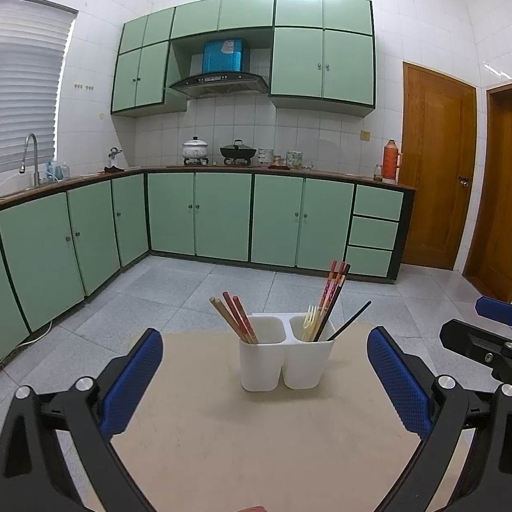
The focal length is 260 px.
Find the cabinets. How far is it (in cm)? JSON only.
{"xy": [223, 215], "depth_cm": 191.0}
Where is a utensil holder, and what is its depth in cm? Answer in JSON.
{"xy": [286, 358], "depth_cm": 36.9}
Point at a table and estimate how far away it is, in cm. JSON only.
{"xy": [265, 431], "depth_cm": 32.1}
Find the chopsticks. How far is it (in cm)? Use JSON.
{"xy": [334, 291], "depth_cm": 41.3}
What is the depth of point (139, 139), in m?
2.318
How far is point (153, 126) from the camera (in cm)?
224.2
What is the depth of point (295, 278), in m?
1.917
